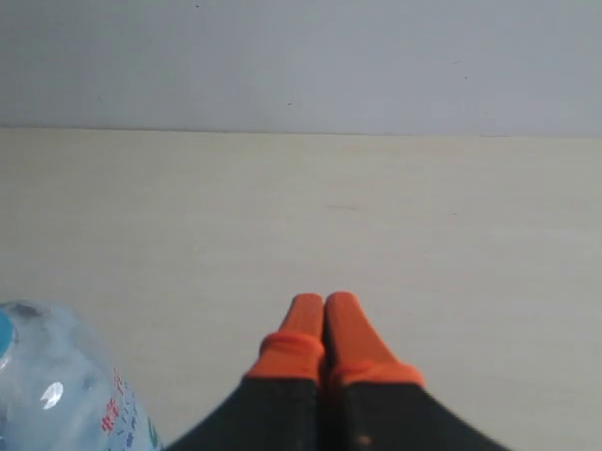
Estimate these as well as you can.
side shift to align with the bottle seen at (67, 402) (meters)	0.103 left
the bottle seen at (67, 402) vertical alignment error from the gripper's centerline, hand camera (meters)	0.077 down
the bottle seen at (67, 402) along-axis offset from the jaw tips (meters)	0.060
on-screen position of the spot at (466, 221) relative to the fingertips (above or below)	above
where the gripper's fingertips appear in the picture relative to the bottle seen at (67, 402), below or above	above
